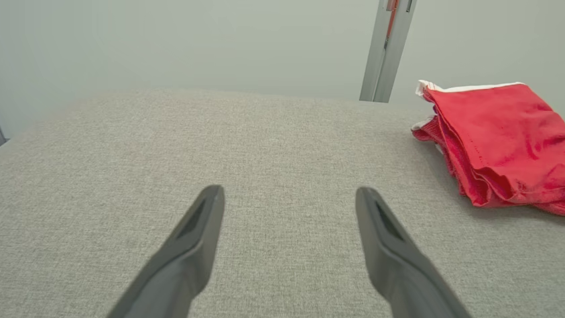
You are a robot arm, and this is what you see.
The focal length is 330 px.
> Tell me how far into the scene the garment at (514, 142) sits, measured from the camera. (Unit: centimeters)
Maybe 30.3 centimeters.
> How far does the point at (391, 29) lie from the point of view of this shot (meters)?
0.748 meters.
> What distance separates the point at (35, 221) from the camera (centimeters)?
24.5 centimeters or so.
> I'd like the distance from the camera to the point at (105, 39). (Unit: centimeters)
76.9 centimeters, roughly.
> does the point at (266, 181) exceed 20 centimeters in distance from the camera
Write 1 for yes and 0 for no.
1
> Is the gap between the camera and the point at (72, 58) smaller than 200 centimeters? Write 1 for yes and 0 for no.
1
